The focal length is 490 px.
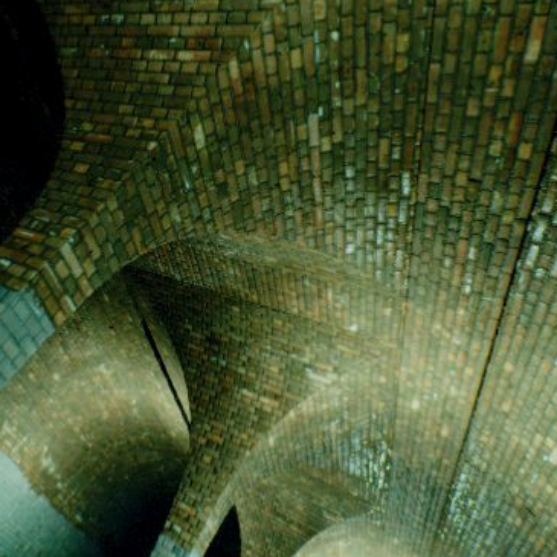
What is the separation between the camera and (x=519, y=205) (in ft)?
13.2

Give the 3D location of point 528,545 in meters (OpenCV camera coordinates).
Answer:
(3.09, 3.31, 7.45)

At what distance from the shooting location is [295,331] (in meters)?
6.68

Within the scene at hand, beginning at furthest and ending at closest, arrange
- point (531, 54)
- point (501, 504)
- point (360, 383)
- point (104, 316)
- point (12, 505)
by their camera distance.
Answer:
point (12, 505)
point (104, 316)
point (501, 504)
point (360, 383)
point (531, 54)

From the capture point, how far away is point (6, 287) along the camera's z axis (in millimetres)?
2869

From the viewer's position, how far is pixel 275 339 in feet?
22.5

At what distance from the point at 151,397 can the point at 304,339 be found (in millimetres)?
5521

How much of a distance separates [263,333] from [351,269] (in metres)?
2.09

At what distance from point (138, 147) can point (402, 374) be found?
14.2ft

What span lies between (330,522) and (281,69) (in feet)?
31.1

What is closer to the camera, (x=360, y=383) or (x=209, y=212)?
(x=209, y=212)

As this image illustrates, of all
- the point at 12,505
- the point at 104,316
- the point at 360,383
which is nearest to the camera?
the point at 360,383

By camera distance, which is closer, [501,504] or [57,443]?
[501,504]

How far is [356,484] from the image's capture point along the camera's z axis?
966 centimetres

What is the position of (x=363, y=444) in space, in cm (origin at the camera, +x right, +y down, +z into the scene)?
(120, 242, 813)

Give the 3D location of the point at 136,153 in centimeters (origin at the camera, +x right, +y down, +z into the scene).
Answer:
(-104, -92, 337)

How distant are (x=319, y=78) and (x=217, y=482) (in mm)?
5563

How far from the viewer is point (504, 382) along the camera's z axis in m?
5.79

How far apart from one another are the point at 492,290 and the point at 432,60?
226 centimetres

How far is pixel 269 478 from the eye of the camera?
1090cm

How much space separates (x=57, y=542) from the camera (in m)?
12.3

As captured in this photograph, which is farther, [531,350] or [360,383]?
[360,383]

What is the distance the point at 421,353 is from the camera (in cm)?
586
